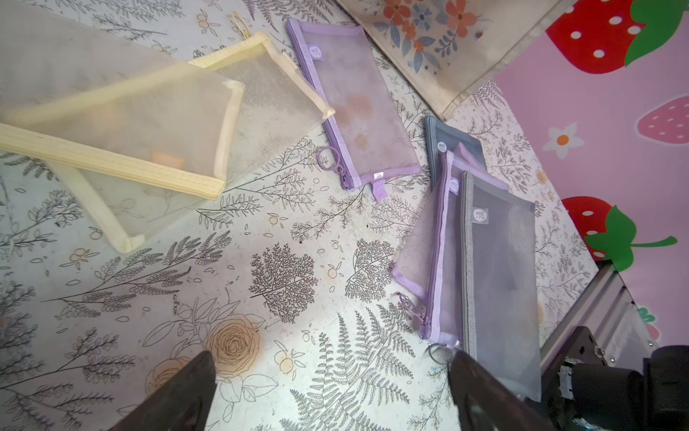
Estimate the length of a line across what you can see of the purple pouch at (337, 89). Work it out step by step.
Real size ≈ 22.9 cm
Endpoints: (310, 23), (383, 198)
Apparent size = sqrt((383 - 310)^2 + (198 - 23)^2) = 190 px
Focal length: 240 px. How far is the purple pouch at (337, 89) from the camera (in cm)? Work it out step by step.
Distance from the camera = focal length * real size / apparent size = 240 * 22.9 / 190 = 28.9 cm
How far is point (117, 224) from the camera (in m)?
0.168
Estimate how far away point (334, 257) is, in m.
0.234
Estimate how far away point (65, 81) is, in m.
0.186
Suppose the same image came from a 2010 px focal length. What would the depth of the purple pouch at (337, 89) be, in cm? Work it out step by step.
Distance from the camera = focal length * real size / apparent size = 2010 * 22.9 / 190 = 242.3 cm
